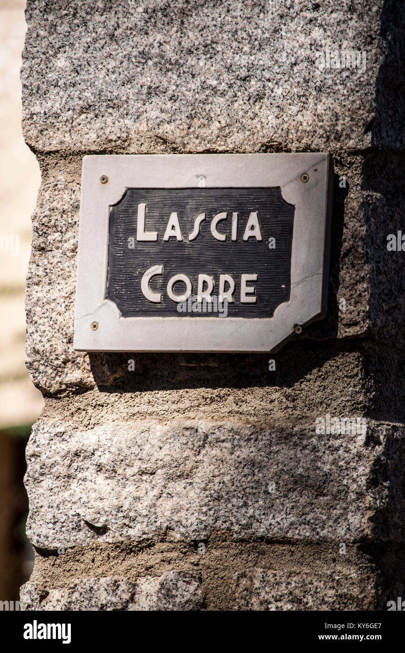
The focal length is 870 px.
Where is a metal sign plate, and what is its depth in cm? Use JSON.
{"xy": [201, 251], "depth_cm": 102.5}
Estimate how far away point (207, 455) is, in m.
1.01
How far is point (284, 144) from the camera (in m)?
1.03
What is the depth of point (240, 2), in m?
1.05
